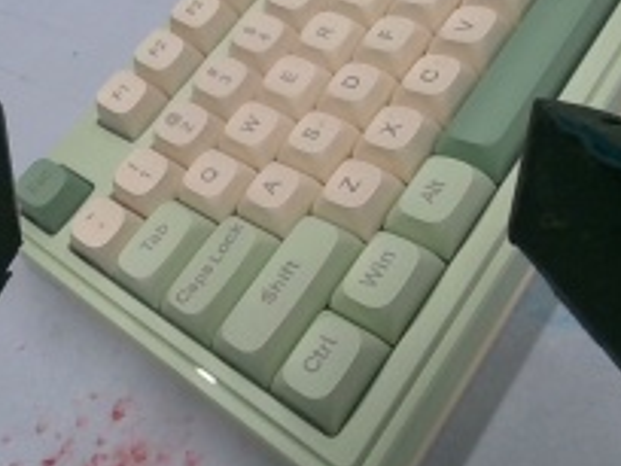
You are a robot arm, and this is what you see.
what's the real distance the surface at column 561, row 357 to the surface at column 7, row 412
I need it in centimetres.
Answer: Roughly 16 centimeters.
what's the real distance the surface at column 598, row 141 to the surface at column 86, row 251
I need it in centimetres.
Answer: Roughly 13 centimeters.
what's the real distance the surface at column 333, row 28 to the surface at column 31, row 220
I need it in centimetres.
Answer: Roughly 11 centimeters.
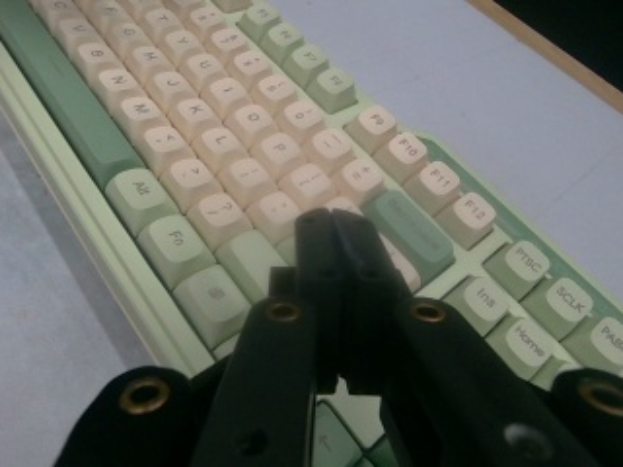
what's the real distance the surface at column 511, row 71 to the surface at column 277, row 250
I need it in centimetres.
Answer: Roughly 29 centimeters.
what's the real distance the surface at column 30, row 308 to the surface at column 495, row 174
I need it in centimetres.
Answer: Roughly 24 centimeters.
what's the real distance the surface at column 137, row 251 to the surface at column 600, row 294
I need it in centimetres.
Answer: Roughly 18 centimeters.
